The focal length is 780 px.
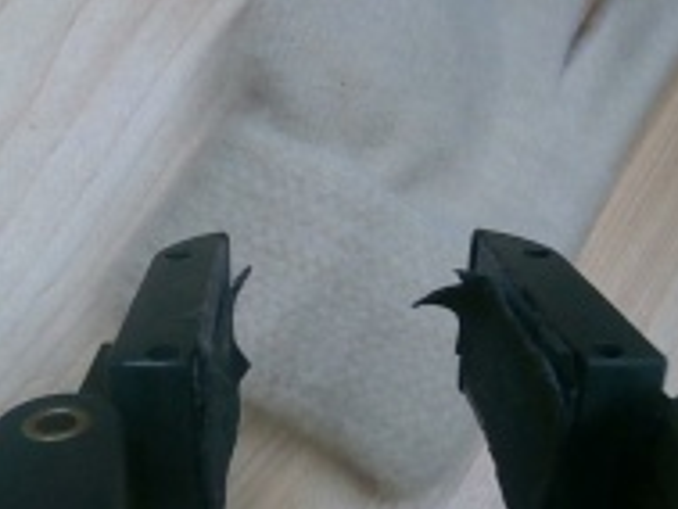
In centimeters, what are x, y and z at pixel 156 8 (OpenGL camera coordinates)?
(-4.4, 5.8, -18.7)

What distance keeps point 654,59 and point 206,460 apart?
0.586 feet

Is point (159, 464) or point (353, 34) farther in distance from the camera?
point (353, 34)

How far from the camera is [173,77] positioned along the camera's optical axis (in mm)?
181

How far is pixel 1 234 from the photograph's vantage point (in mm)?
159

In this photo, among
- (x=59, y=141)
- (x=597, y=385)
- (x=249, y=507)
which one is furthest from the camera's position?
(x=59, y=141)

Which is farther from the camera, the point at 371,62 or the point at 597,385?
the point at 371,62

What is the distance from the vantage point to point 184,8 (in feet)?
0.619

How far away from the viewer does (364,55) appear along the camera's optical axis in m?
0.170

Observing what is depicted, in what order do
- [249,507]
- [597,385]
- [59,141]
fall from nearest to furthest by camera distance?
[597,385], [249,507], [59,141]

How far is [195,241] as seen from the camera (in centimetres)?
10.8

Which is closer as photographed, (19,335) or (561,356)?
(561,356)

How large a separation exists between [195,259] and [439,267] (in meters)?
0.076

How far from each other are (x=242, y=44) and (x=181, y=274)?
0.309 feet

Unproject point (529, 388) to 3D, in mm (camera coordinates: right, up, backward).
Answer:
(21, -15, -85)

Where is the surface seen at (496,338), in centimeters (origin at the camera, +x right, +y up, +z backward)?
(1.9, -1.0, -9.5)

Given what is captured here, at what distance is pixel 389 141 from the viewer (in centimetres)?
17.0

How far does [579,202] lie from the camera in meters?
0.190

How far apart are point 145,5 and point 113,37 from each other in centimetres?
1.2

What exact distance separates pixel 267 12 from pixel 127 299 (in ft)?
0.226

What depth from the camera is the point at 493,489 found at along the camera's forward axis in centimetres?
16.1

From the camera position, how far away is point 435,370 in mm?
160
